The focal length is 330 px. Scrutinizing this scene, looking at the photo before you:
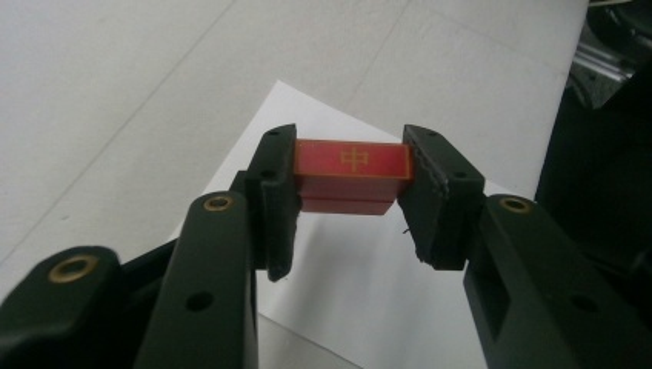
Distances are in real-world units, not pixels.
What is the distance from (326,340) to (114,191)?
11.7 centimetres

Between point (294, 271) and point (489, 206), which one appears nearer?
point (489, 206)

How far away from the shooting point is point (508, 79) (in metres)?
0.198

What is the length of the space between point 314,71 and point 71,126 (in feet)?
0.415

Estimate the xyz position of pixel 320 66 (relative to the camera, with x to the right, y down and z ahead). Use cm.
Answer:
(-0.3, -6.7, 18.8)

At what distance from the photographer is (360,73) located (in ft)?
0.620

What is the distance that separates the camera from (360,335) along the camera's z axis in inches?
5.51

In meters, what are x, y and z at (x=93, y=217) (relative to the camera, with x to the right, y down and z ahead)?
(-0.105, 0.015, 0.149)

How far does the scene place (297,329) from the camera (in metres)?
0.139

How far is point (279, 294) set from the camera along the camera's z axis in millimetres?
143

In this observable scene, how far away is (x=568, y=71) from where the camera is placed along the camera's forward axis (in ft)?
0.675

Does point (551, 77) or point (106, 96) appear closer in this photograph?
point (106, 96)

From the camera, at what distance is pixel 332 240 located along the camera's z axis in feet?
0.503

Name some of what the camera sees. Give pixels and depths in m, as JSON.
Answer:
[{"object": "little red stamp", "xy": [349, 172], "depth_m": 0.100}]

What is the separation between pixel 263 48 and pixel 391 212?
116mm

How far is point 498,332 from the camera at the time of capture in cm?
7.0

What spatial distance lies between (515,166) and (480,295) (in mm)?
124

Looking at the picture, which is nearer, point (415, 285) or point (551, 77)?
point (415, 285)
